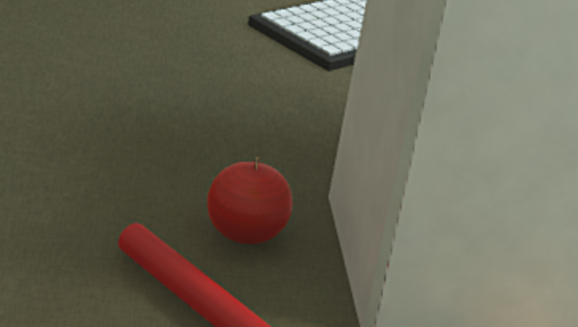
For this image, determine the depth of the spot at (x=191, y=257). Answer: Around 1035 mm.
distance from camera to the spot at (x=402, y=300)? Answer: Around 963 mm.
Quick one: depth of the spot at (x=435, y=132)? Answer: Around 895 mm.
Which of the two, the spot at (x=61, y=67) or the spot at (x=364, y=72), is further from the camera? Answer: The spot at (x=61, y=67).
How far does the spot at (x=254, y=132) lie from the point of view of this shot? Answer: Around 1237 mm.
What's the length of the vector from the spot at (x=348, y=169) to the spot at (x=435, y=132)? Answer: Around 189 mm.
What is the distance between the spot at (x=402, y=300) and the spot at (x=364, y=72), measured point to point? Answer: Around 195 mm.
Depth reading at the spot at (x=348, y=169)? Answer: Around 1076 mm.
